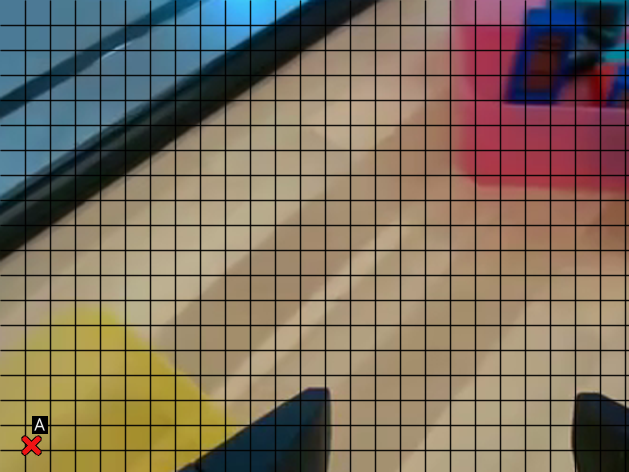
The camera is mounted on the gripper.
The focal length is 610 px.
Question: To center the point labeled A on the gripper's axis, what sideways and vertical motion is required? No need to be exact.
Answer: left 17 cm; down 10 cm

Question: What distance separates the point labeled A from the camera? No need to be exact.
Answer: approx. 27 cm

